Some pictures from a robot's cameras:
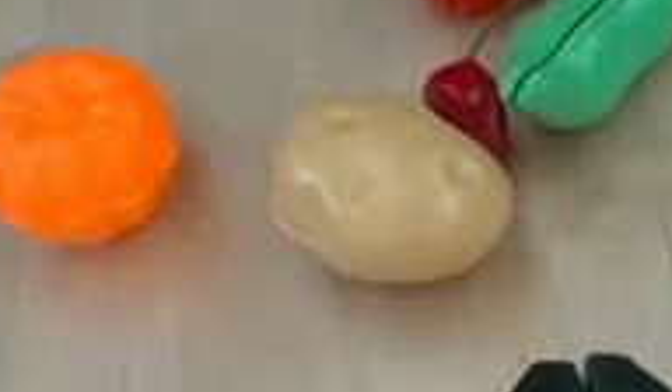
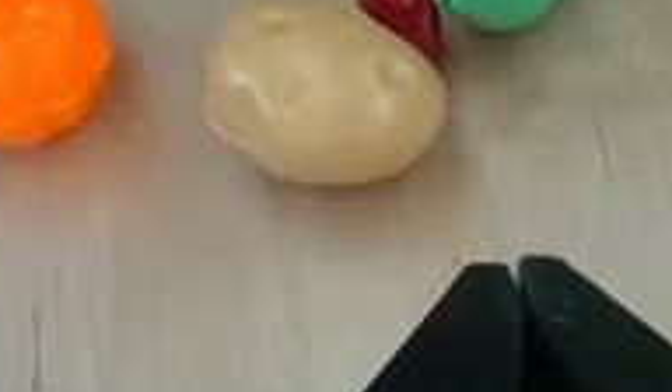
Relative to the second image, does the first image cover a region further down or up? up
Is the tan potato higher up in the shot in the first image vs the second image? no
